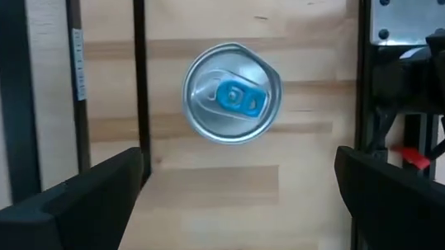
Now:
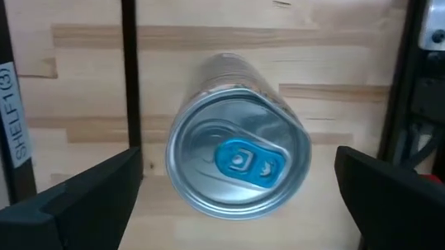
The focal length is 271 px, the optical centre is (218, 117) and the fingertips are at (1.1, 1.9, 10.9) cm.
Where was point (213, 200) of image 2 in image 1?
[217, 134]
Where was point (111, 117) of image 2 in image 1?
[125, 117]
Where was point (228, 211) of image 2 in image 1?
[228, 140]
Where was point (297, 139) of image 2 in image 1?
[272, 79]
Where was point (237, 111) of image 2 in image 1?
[230, 61]
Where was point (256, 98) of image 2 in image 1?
[242, 50]
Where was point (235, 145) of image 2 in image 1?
[230, 84]
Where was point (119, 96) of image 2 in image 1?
[131, 99]
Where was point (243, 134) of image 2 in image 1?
[234, 77]
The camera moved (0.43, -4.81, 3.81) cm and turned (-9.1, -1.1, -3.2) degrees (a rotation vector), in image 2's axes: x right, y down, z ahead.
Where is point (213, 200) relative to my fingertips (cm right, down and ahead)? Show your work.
Match in image 1: (217, 134)
Lens distortion: small
Corrected for the turn = (217, 134) rotated by (9.1, 1.1, 3.2) degrees = (222, 91)
Shift in y = 91 - 200 = -109 px
Pixels from centre = 91 - 117 = -26 px
Depth = (focal length × move down - pixels from centre × move ahead) / shift = (271 × (-4.81) - (-26) × 3.81) / (-109) = (-1303.51 - (-99.06)) / (-109) = -1204.45 / (-109) = 11.1 cm
Right of the camera = (x - centre x) × depth / focal length = (213 - 218) × 11.1 / 271 = -0.2 cm
Down from the camera = (y - centre y) × depth / focal length = (200 - 117) × 11.1 / 271 = 3.4 cm
Offset = (right, down, depth) - fingertips = (-0.2, 3.4, 11.1) - (1.1, 1.9, 10.9) = (-1.3, 1.5, 0.2) cm
Would closing now pinch that exact spot? maybe
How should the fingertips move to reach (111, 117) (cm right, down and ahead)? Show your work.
Match in image 1: (125, 117)
Lens distortion: small
Corrected for the turn = (125, 117) rotated by (9.1, 1.1, 3.2) degrees = (131, 69)
Shift in y = 69 - 117 = -48 px
Pixels from centre = 69 - 117 = -48 px
Depth = (focal length × move down - pixels from centre × move ahead) / shift = (271 × (-4.81) - (-48) × 3.81) / (-48) = (-1303.51 - (-182.88)) / (-48) = -1120.63 / (-48) = 23.3 cm
Right of the camera = (x - centre x) × depth / focal length = (111 - 218) × 23.3 / 271 = -9.2 cm
Down from the camera = (y - centre y) × depth / focal length = (117 - 117) × 23.3 / 271 = 0.0 cm
Offset = (right, down, depth) - fingertips = (-9.2, 0.0, 23.3) - (1.1, 1.9, 10.9) = (-10.3, -1.9, 12.4) cm
Would closing now pinch that exact spot? no
